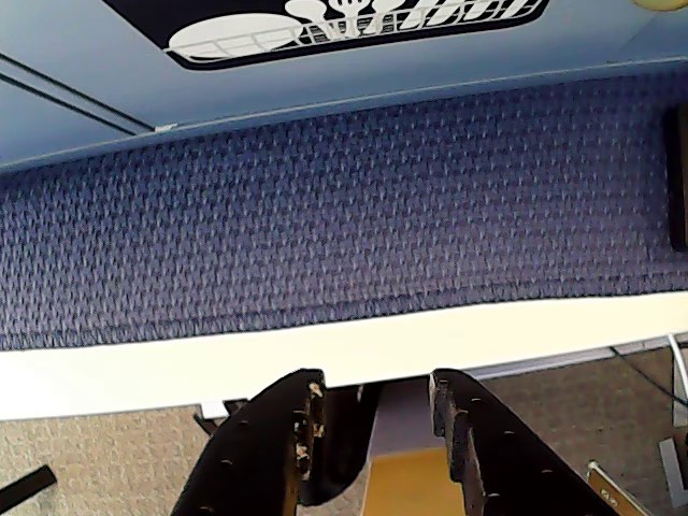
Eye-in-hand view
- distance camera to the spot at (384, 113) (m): 0.40
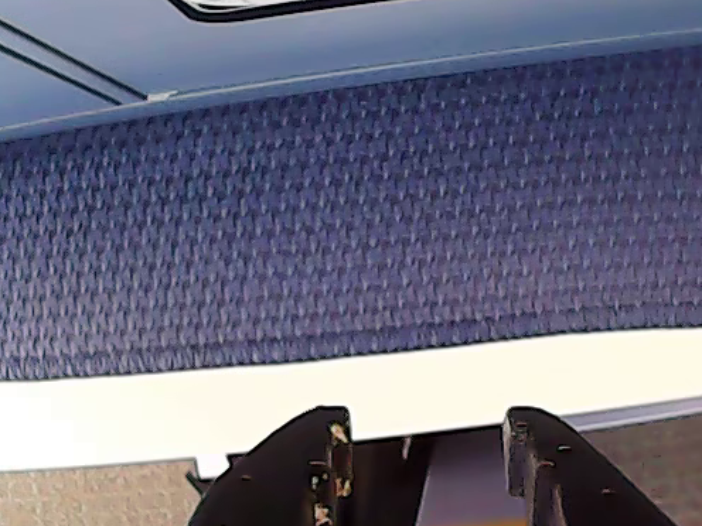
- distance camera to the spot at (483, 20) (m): 0.33
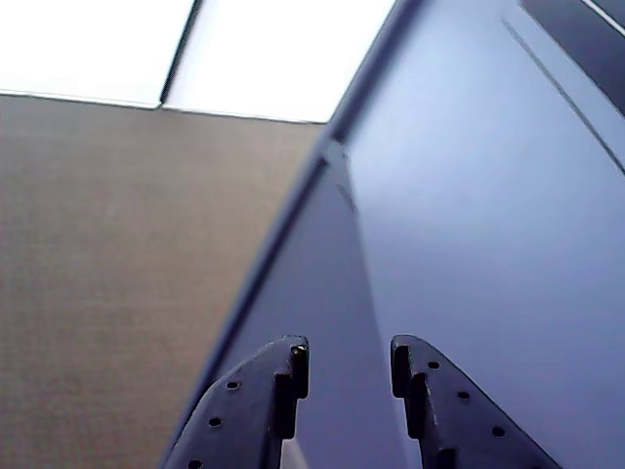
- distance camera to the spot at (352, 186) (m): 0.46
